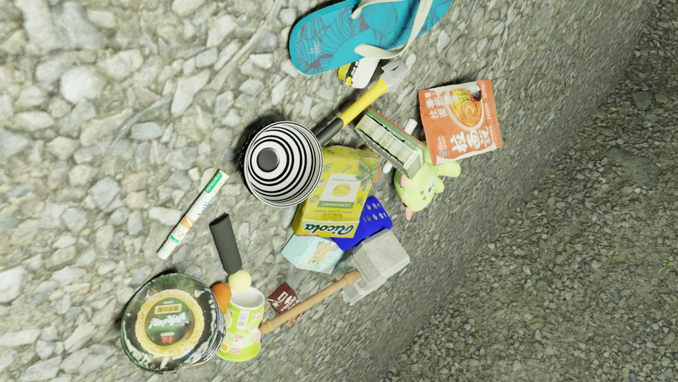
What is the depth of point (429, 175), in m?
1.094
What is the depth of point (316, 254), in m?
0.980
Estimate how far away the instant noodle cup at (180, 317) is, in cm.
72.1
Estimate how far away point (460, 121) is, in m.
1.032
